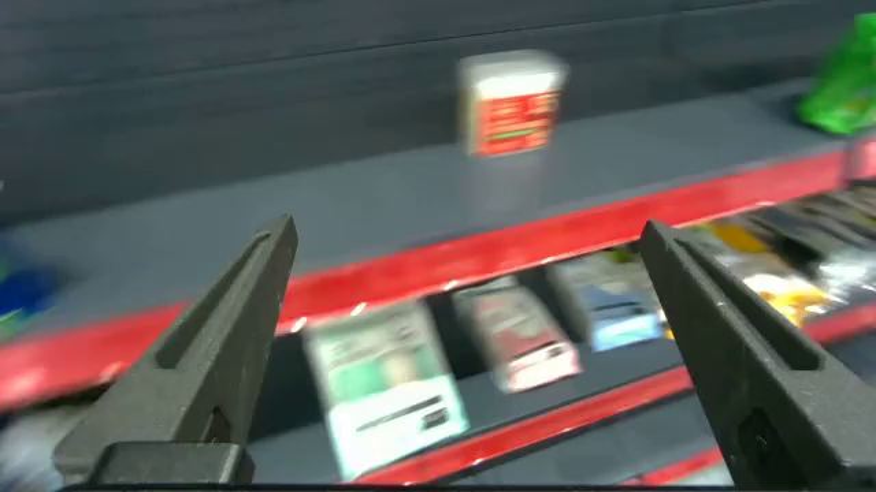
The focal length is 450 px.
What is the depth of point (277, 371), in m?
0.756
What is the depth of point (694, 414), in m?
1.087
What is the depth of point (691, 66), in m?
0.636
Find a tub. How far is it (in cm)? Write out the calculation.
Location: (509, 101)
Endpoints: (512, 51), (515, 152)
Span in pixels = sqrt((515 - 512)^2 + (152 - 51)^2) = 101 px
True span: about 9.6 cm
Distance = focal length * true span / span in pixels = 450 * 9.6 / 101 = 42.8 cm
